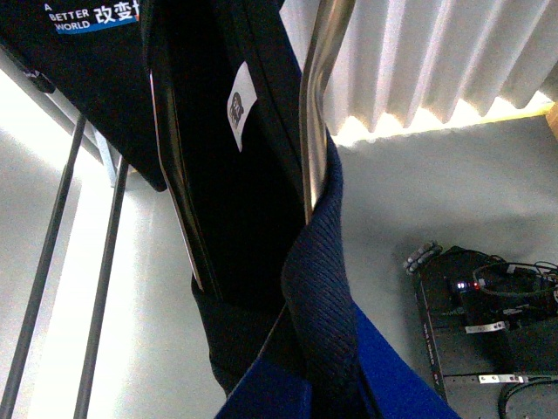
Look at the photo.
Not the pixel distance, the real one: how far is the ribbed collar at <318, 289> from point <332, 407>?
22 millimetres
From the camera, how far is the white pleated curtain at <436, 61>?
1292 millimetres
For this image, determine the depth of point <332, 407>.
64 millimetres
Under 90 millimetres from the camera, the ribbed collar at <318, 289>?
Yes
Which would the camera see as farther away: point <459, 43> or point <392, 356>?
Point <459, 43>
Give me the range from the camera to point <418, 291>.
1065 millimetres
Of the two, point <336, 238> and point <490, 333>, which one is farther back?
Point <490, 333>
